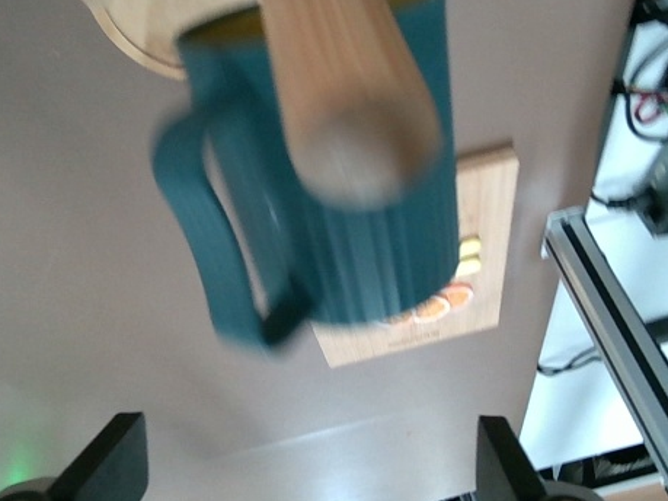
Input: How far into the scene is point (633,334), counting from the camera (cm)? Leave out the unit.
Output: 53.2
Input: How far into the scene is point (406,117), counting from the camera (cm)? Leave out the unit.
Output: 10.5
Input: How far into the scene is point (328,340), counting from the camera (cm)? Leave out the unit.
Output: 71.5
Input: How far into the scene is point (405,286), counting from the camera (cm)? Leave out the unit.
Output: 17.0
Input: How far into the scene is point (641,428), counting from the camera (cm)? Leave out the unit.
Output: 50.3
